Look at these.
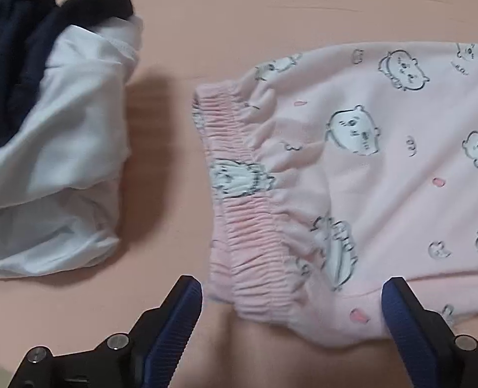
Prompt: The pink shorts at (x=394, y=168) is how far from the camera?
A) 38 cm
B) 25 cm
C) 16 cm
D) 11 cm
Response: C

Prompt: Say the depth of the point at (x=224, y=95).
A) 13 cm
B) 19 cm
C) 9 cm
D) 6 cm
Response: B

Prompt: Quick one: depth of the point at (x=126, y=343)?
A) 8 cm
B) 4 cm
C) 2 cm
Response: A

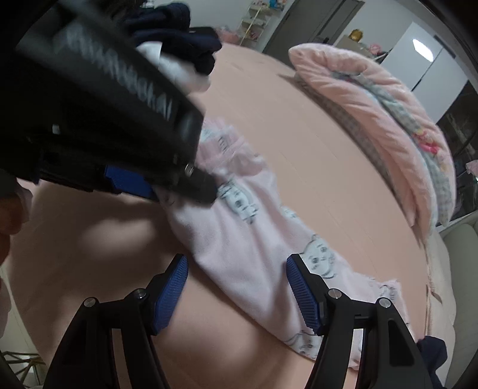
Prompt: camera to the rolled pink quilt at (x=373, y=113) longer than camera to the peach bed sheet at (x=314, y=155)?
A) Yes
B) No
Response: A

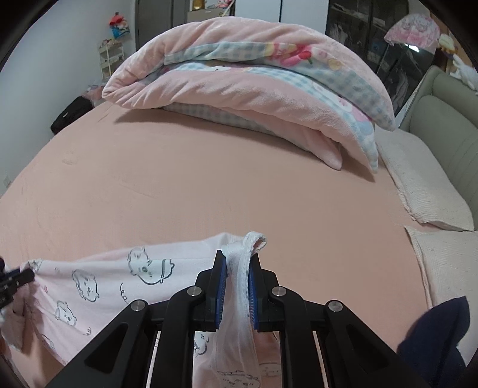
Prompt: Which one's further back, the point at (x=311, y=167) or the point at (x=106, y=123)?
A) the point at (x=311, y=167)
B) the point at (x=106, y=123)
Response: B

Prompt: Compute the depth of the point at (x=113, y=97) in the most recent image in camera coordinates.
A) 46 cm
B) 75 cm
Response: A

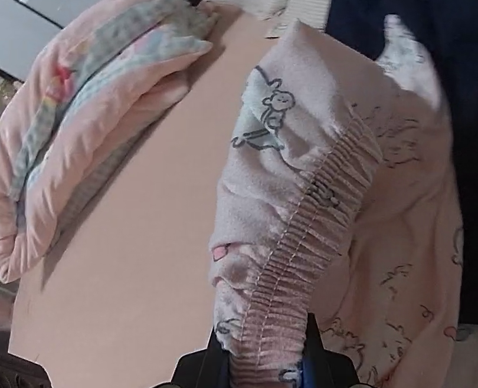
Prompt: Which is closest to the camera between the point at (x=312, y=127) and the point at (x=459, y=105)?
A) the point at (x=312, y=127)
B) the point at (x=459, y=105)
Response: A

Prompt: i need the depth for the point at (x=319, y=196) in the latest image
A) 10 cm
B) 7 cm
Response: A

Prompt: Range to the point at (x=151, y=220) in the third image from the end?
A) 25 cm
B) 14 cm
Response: B

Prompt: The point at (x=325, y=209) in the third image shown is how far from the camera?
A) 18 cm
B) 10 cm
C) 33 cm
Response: C

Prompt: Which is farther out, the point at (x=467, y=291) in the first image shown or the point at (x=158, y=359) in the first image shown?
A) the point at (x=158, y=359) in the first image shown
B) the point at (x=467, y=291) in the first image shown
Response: B

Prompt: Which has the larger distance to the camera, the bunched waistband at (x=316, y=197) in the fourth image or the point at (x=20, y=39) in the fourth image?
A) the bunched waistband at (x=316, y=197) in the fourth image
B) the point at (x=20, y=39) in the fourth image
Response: B

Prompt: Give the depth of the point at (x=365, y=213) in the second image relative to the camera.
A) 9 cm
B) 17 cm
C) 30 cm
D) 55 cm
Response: C

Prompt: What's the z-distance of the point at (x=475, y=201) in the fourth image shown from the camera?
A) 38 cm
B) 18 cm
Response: B

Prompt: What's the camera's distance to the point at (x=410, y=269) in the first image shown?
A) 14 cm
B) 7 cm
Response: A

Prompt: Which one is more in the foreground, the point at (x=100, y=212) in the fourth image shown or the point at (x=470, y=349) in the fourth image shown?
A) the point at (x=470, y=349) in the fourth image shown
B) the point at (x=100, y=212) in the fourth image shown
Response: A

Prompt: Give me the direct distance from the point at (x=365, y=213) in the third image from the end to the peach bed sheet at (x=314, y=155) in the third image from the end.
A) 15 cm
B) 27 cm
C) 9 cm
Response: A

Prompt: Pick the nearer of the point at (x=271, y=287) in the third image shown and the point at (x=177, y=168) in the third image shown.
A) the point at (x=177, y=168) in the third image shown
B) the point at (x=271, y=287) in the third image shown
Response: B

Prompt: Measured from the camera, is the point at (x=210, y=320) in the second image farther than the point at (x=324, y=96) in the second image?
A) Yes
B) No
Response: B

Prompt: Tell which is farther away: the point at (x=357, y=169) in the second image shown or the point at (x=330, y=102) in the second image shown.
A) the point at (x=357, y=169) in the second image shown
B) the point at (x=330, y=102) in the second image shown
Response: B

